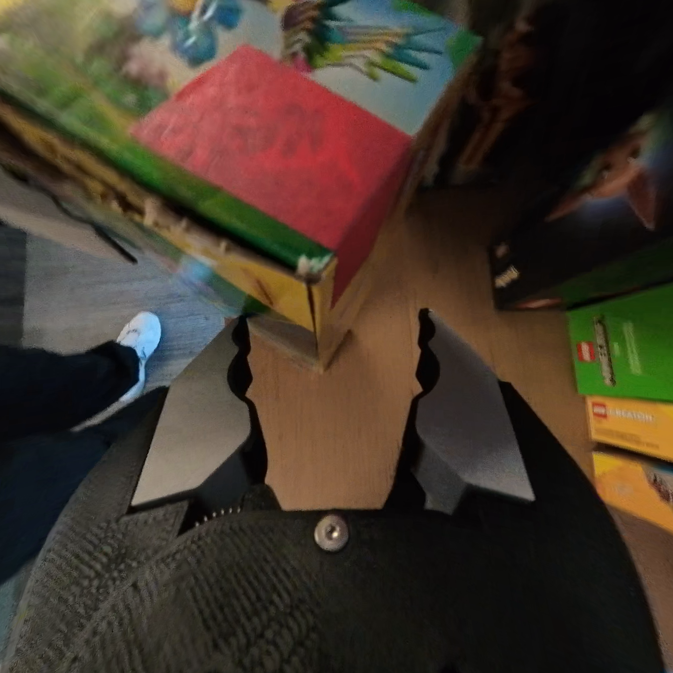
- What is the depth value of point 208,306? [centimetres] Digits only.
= 98.7
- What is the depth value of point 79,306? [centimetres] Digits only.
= 98.1
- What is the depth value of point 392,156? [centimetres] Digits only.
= 6.1
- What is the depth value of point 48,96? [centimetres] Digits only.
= 5.9
